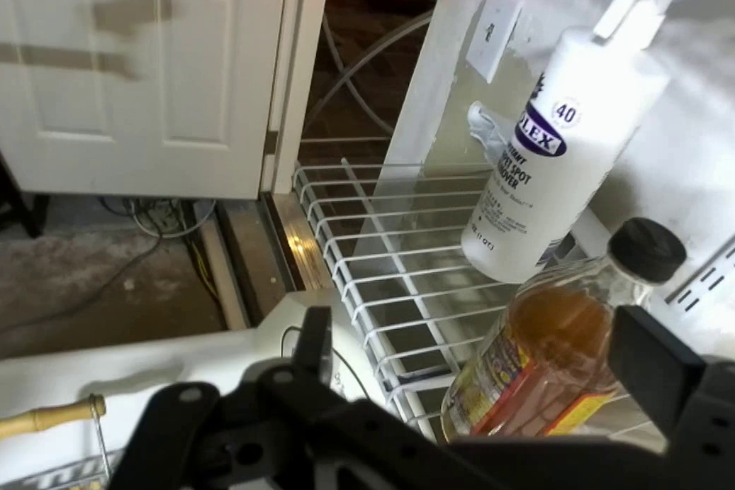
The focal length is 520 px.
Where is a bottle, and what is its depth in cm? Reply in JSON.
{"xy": [602, 82], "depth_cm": 33.6}
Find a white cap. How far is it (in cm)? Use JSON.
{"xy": [630, 22], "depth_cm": 32.4}
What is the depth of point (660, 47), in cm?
49.1
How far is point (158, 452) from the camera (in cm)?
9.1
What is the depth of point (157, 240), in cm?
187.1
